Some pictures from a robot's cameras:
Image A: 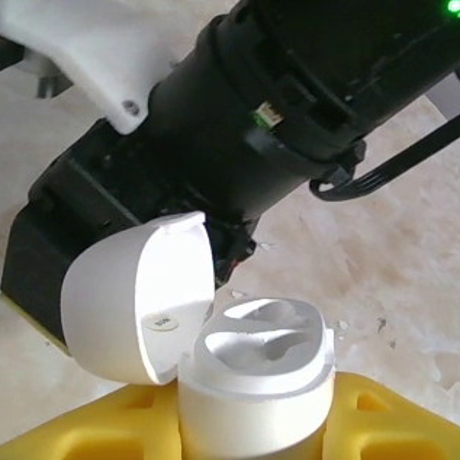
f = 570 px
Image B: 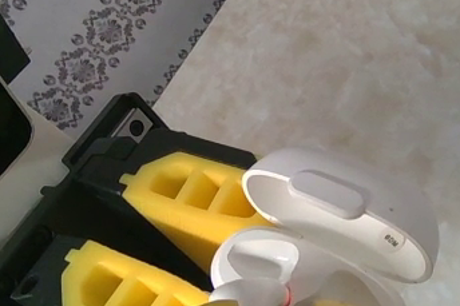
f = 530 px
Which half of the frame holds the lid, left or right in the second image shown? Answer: right
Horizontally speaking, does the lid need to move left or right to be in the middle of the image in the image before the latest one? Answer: right
